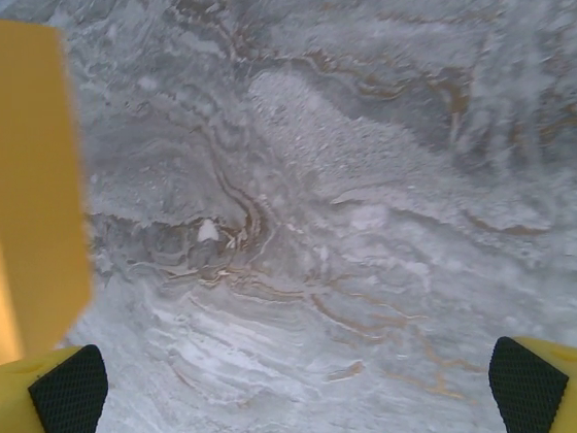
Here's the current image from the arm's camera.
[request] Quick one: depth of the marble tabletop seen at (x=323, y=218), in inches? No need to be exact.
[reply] ~10 inches
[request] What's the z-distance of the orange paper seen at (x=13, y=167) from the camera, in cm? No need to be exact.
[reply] ~20 centimetres
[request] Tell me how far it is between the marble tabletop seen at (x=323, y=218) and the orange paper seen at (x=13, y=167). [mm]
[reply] ~173 millimetres
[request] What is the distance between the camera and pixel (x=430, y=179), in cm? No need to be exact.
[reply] ~23 centimetres
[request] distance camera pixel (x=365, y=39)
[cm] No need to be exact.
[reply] ~27 centimetres
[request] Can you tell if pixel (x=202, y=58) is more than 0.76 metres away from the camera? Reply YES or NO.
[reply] NO
